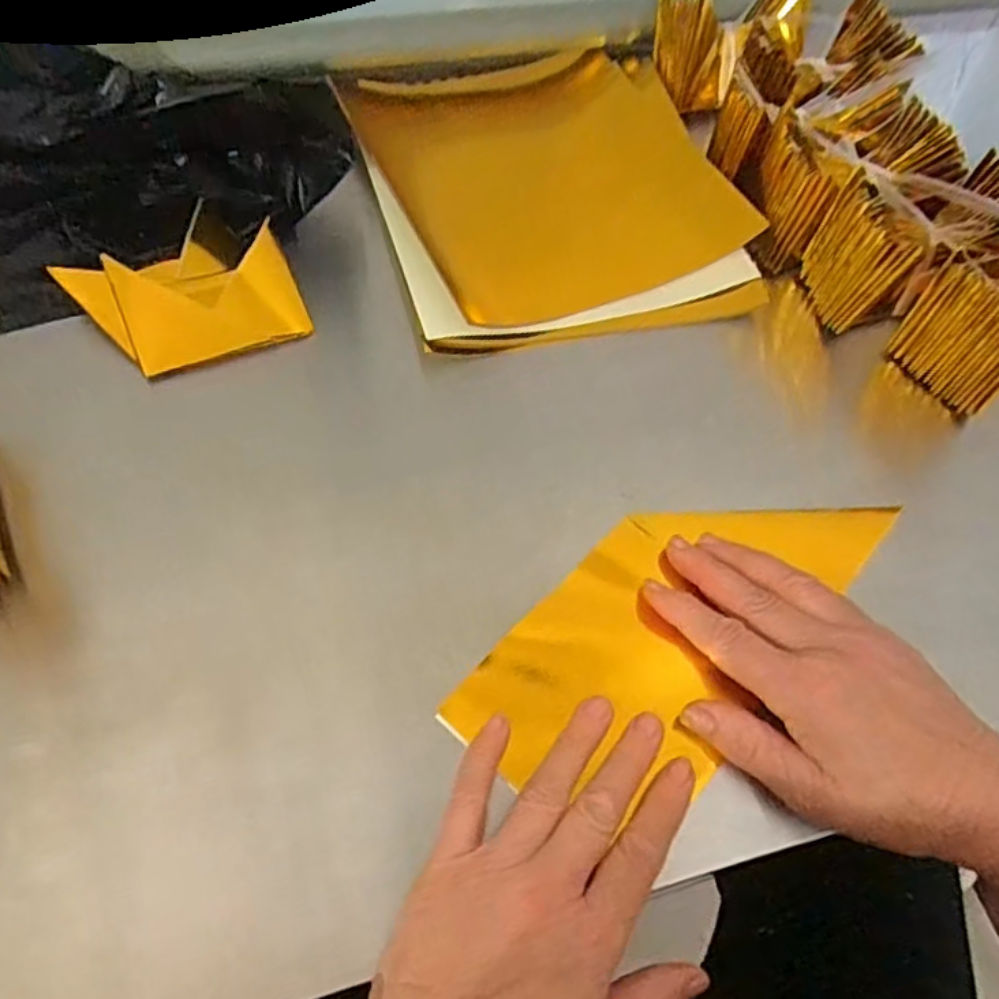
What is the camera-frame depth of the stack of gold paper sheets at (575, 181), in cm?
52.7
